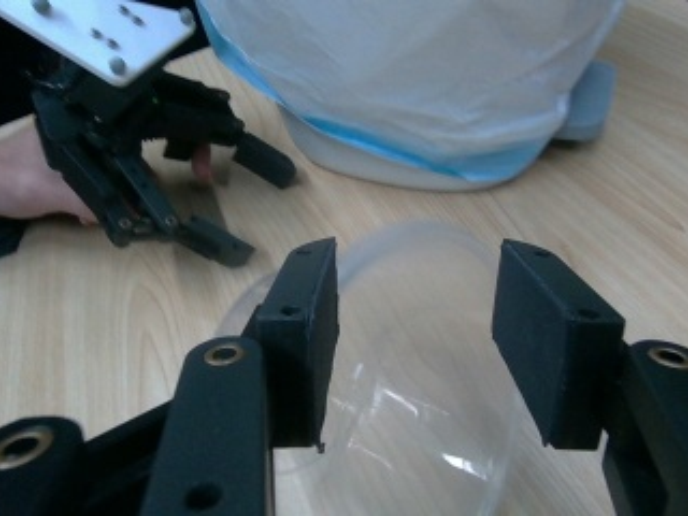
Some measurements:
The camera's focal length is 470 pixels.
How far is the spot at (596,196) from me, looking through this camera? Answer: 0.262m.
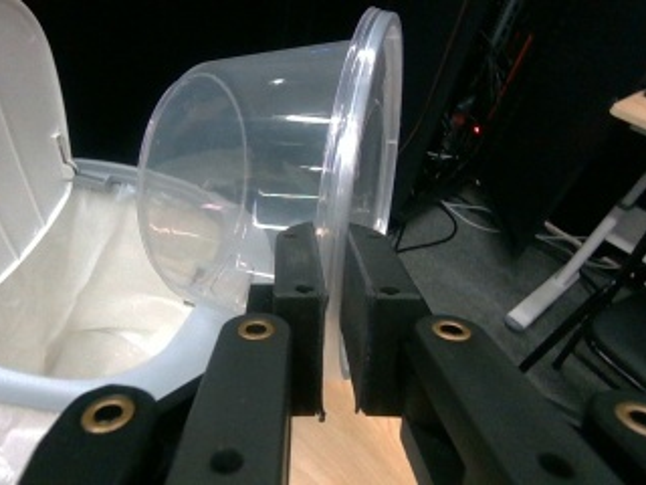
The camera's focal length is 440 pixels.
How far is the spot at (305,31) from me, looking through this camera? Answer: 1.330m.
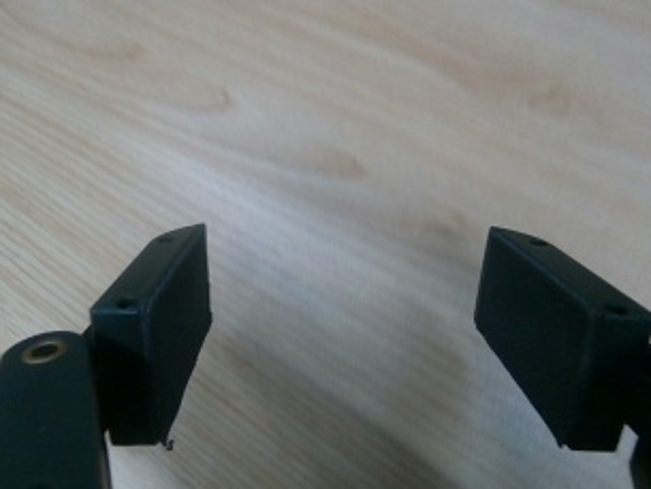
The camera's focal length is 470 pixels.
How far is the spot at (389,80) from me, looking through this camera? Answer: 0.157m.
